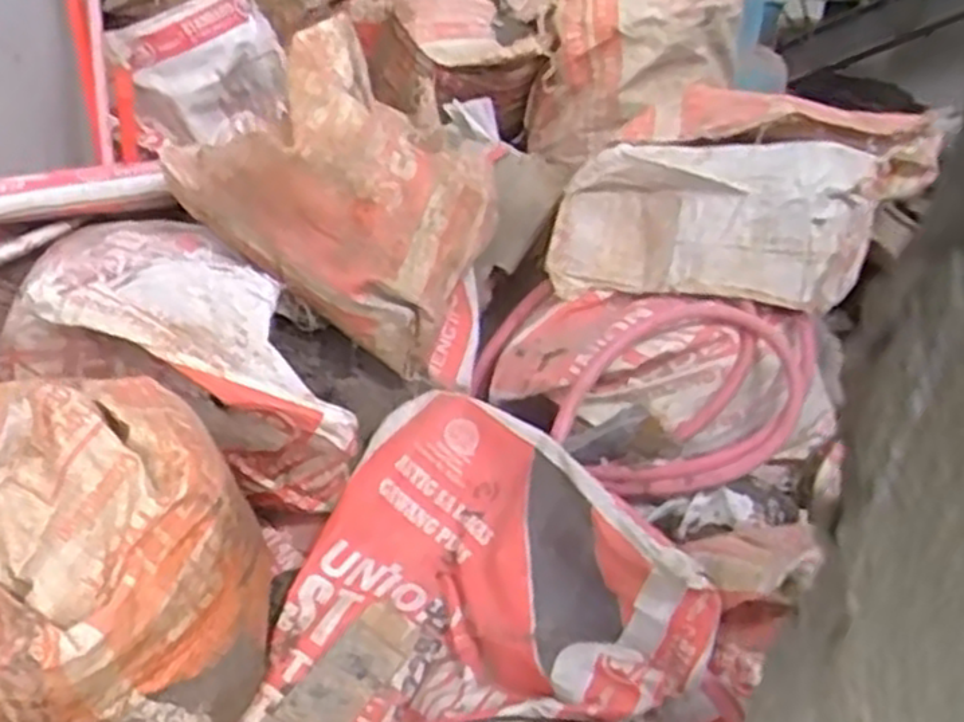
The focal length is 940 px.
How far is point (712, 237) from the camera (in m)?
0.966
